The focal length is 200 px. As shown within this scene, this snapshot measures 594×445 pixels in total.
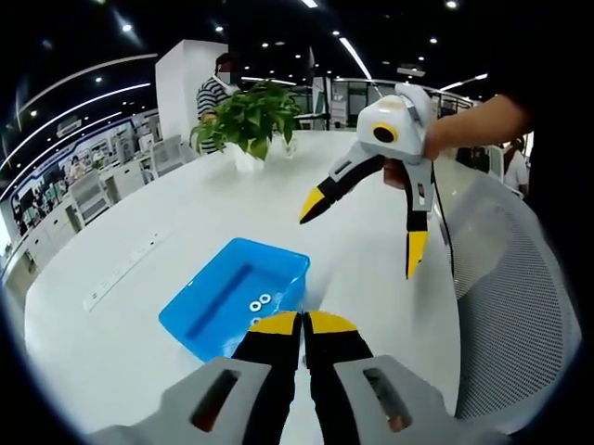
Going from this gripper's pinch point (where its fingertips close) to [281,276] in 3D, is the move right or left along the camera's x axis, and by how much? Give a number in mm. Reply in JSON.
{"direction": "left", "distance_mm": 32}

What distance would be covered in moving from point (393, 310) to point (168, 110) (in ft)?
12.122

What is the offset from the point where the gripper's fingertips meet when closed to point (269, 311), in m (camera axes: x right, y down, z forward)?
(-0.044, 0.053, 0.115)

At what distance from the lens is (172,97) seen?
7.055 feet

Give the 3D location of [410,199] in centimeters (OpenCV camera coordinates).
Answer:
(12.0, -2.6, 19.0)

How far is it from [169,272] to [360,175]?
1.141 feet

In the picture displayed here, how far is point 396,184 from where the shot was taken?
0.242m

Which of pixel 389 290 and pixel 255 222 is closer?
pixel 389 290

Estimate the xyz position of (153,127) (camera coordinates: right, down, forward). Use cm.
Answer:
(-366.8, -238.7, 340.6)

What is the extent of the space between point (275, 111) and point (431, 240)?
563 millimetres

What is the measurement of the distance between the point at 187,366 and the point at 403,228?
433mm

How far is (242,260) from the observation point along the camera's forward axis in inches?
11.27

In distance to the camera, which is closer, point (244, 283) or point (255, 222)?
point (244, 283)

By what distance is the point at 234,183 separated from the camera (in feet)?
2.038

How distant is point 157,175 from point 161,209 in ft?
6.248

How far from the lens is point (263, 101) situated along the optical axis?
557mm

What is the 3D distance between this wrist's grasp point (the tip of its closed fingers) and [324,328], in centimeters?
3.3

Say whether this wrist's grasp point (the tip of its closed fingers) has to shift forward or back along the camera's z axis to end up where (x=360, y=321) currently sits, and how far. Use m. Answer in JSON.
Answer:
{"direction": "forward", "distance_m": 0.096}

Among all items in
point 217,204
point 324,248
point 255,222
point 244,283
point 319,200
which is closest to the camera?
point 319,200

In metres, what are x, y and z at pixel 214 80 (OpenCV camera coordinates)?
(-0.675, -1.121, 1.121)

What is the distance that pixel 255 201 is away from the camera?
0.492 m

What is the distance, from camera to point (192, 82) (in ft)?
6.836

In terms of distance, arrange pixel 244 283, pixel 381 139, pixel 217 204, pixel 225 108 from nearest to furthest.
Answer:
pixel 381 139 < pixel 244 283 < pixel 217 204 < pixel 225 108

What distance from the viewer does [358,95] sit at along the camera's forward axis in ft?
16.426

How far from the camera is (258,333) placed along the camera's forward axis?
0.263 ft

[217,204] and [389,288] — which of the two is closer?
[389,288]

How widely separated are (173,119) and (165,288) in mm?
3334
